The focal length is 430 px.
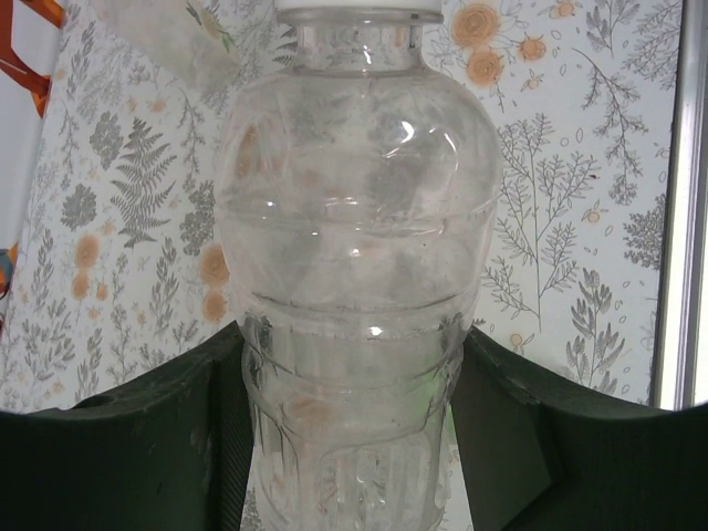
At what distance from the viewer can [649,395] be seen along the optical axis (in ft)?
0.96

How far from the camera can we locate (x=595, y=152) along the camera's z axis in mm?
322

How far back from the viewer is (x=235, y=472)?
0.11m

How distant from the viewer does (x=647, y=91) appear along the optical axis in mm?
314

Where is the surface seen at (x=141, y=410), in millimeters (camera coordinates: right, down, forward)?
(-33, 23, 68)

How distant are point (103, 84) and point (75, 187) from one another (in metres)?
0.13

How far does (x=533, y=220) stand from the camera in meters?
0.33

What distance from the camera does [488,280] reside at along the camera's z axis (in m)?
0.34

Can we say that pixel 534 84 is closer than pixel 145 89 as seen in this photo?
Yes

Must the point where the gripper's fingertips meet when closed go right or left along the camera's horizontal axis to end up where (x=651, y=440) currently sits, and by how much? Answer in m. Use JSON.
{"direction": "right", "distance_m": 0.030}

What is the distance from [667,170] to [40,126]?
2.402 ft

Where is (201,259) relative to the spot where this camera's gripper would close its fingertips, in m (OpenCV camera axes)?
(-0.154, -0.026, 0.298)

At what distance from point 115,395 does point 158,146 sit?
0.47 metres

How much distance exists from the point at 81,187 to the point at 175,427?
0.56 m

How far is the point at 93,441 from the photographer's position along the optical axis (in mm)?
53

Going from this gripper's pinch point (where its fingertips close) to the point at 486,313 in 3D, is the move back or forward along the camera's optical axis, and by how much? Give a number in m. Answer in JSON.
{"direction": "forward", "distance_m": 0.188}

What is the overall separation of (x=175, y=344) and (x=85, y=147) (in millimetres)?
289

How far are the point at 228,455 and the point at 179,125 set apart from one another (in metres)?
0.46

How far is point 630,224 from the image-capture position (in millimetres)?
308

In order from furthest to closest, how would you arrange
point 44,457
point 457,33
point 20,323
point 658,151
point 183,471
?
point 20,323, point 457,33, point 658,151, point 183,471, point 44,457

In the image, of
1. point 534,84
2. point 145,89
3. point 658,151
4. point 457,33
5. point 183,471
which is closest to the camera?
point 183,471

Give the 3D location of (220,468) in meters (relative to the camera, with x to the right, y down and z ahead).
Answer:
(-0.030, 0.047, 0.100)

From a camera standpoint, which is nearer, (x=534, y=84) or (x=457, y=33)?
(x=534, y=84)

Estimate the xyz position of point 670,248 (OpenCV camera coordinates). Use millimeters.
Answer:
(223, -13, 297)

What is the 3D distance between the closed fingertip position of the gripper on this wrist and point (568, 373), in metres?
0.23

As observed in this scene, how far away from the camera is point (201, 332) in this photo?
1.432 ft

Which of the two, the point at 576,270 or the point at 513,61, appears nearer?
the point at 576,270
